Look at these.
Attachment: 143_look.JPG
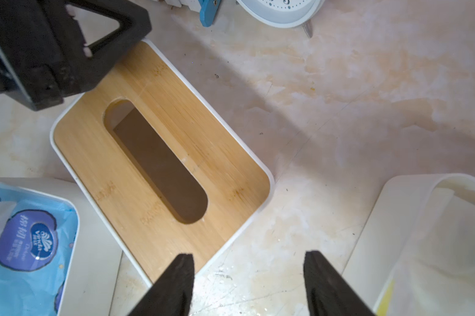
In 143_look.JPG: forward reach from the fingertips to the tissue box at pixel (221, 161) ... 7 cm
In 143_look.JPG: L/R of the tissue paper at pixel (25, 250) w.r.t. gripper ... left
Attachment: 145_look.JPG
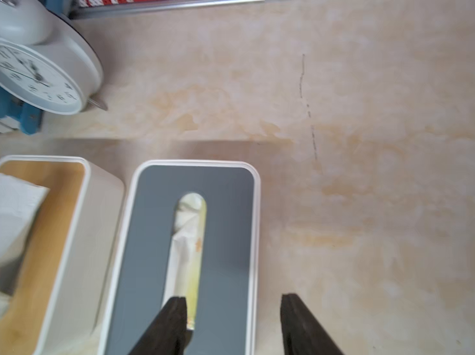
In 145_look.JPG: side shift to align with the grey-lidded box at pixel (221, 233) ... left by 1 cm
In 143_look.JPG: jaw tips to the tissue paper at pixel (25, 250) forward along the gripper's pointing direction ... 5 cm
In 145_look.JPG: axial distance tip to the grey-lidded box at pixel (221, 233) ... 9 cm
